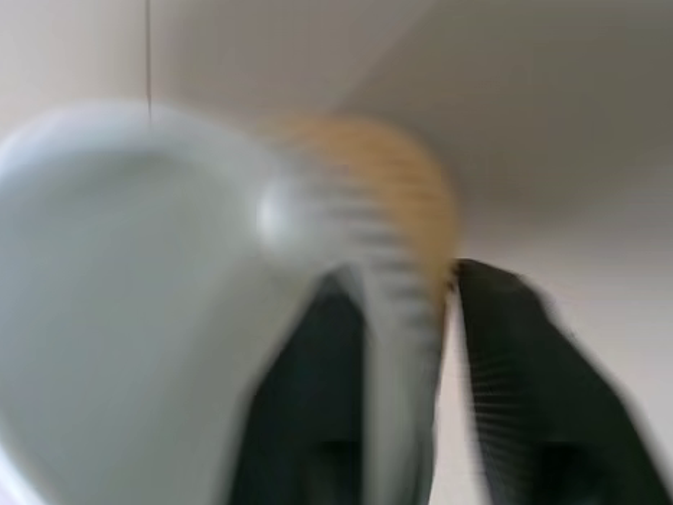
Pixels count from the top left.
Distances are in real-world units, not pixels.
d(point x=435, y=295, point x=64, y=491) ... 64 mm
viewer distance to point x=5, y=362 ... 94 mm
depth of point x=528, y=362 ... 68 mm
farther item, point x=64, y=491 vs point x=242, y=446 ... point x=64, y=491
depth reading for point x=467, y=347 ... 80 mm
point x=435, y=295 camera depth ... 84 mm
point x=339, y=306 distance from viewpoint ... 75 mm
